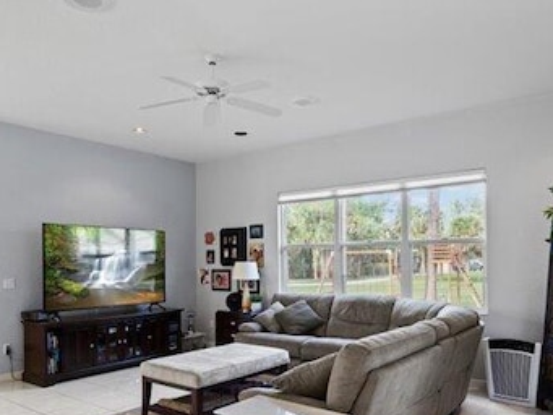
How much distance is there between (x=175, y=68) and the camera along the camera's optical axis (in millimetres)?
4046

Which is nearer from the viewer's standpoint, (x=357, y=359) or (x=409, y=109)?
(x=357, y=359)

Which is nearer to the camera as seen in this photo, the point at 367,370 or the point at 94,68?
the point at 367,370

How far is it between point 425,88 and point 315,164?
79.4 inches

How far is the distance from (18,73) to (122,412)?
298 cm

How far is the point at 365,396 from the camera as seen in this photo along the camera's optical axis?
240 centimetres

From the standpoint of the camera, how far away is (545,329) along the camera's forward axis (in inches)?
168

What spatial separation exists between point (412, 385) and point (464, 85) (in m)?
2.89

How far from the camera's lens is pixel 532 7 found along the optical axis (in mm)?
3249

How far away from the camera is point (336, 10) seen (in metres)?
3.23

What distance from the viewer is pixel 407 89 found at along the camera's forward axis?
4676 mm

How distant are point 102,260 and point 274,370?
2699mm

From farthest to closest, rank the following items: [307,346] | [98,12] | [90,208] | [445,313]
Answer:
[90,208]
[307,346]
[445,313]
[98,12]

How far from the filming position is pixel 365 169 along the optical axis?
5.98m

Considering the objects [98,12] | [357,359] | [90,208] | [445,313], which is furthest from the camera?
[90,208]

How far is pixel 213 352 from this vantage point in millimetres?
4251

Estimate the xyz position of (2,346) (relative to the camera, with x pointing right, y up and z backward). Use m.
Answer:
(-3.06, -1.55, -5.09)

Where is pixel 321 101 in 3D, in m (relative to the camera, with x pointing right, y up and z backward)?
(0.43, 0.99, -4.92)

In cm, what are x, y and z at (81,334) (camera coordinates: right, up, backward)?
(-223, -147, -529)

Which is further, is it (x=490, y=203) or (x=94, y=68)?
(x=490, y=203)

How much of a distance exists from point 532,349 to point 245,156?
438 centimetres

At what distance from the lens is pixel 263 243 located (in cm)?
674

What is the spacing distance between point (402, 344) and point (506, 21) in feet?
7.30
